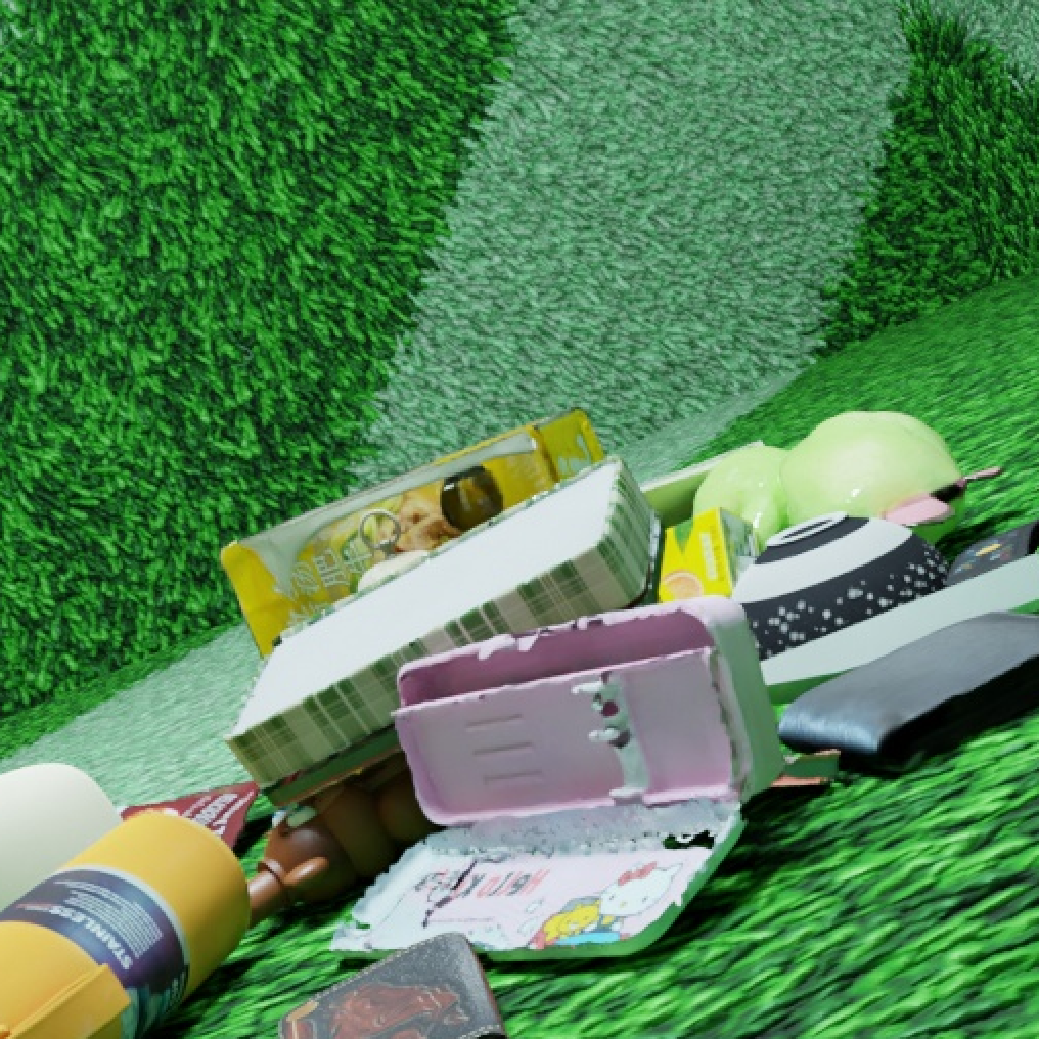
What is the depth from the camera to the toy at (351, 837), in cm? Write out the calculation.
Edges: (250, 916), (434, 825)
Actual size across the line of sight ~ 9.5 cm
Apparent size = sqrt((434 - 250)**2 + (916 - 825)**2) = 205 px
Focal length ~ 1880 px
Depth = focal length * actual size / apparent size = 1880 * 9.5 / 205 = 87.1 cm
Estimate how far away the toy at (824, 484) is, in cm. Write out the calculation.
Edges: (694, 511), (996, 470)
Actual size across the line of sight ~ 18.3 cm
Apparent size = sqrt((996 - 694)**2 + (511 - 470)**2) = 305 px
Depth = focal length * actual size / apparent size = 1880 * 18.3 / 305 = 112.8 cm
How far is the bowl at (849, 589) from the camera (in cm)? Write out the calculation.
Edges: (749, 621), (933, 545)
Actual size across the line of sight ~ 9.9 cm
Apparent size = sqrt((933 - 749)**2 + (621 - 545)**2) = 199 px
Depth = focal length * actual size / apparent size = 1880 * 9.9 / 199 = 93.5 cm
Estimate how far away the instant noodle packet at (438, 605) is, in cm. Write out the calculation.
Edges: (226, 739), (653, 513)
Actual size across the line of sight ~ 26.1 cm
Apparent size = sqrt((653 - 226)**2 + (739 - 513)**2) = 483 px
Depth = focal length * actual size / apparent size = 1880 * 26.1 / 483 = 101.6 cm
